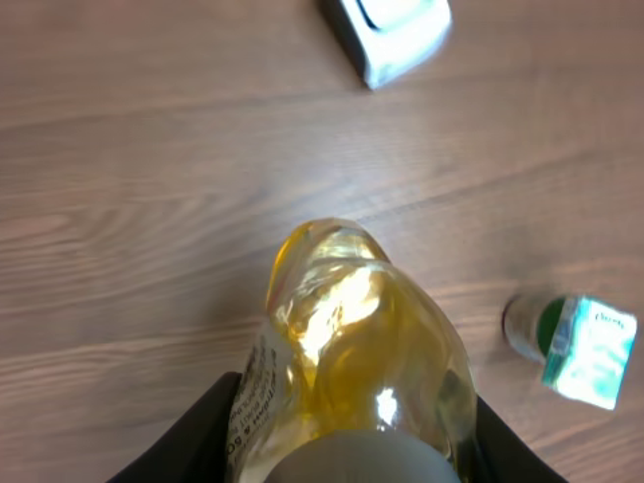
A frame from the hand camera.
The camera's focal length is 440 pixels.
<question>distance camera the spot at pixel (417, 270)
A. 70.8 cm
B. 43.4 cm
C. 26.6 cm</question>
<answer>B. 43.4 cm</answer>
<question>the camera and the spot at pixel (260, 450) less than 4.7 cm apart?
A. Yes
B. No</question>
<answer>B. No</answer>
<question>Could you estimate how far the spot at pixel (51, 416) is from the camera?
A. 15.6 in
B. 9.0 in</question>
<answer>A. 15.6 in</answer>
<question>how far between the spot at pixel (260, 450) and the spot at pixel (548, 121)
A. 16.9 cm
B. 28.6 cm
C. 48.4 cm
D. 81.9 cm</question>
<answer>C. 48.4 cm</answer>
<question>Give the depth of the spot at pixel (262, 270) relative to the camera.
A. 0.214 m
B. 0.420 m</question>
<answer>B. 0.420 m</answer>
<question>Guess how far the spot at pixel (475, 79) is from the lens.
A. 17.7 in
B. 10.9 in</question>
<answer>A. 17.7 in</answer>
